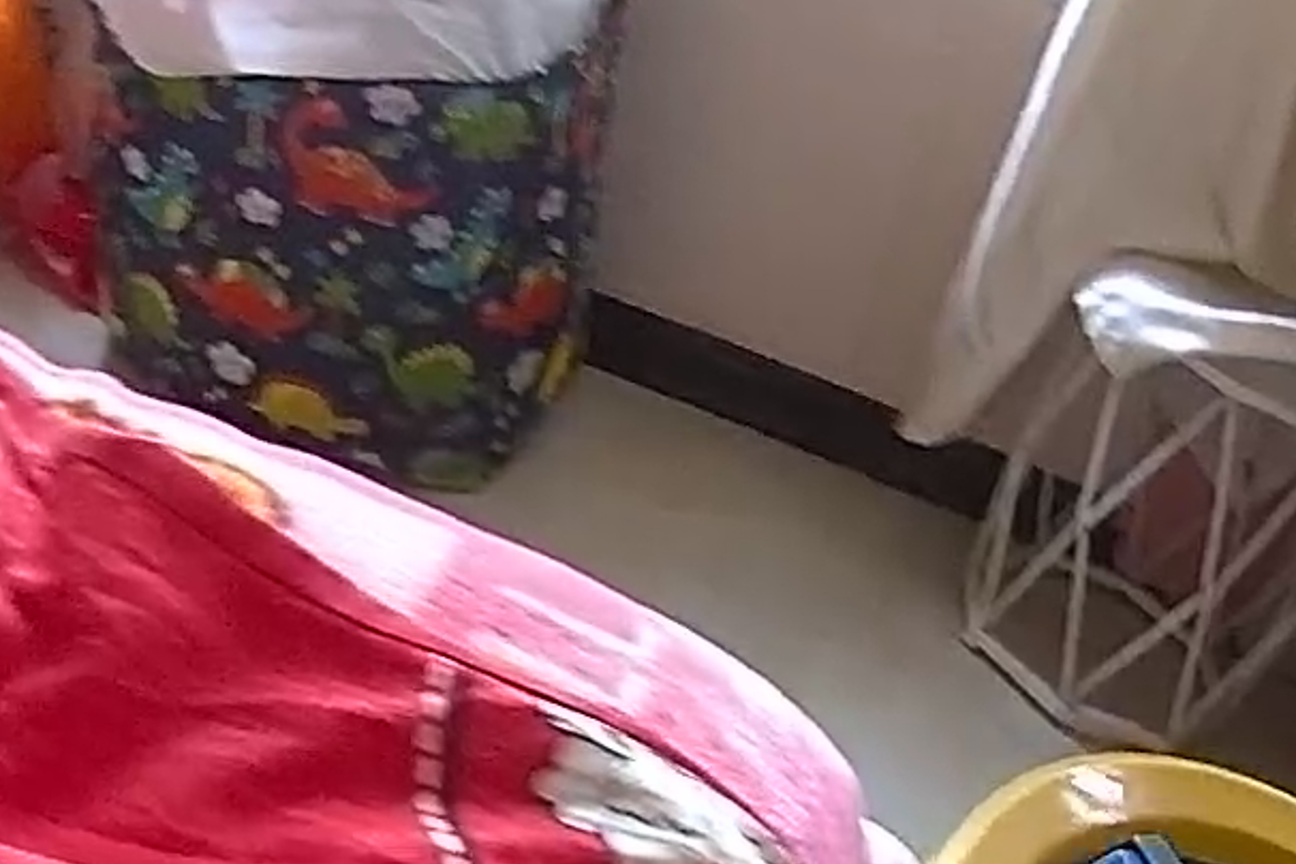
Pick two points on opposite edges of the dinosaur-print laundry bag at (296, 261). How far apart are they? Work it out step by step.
Physical size ≈ 51.1 cm
Edge pixels: (107, 282), (596, 228)
Size in pixels = √((596 - 107)² + (282 - 228)²) = 492 px
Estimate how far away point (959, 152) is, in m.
1.36
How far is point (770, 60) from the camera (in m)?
1.39
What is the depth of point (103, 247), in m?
1.34
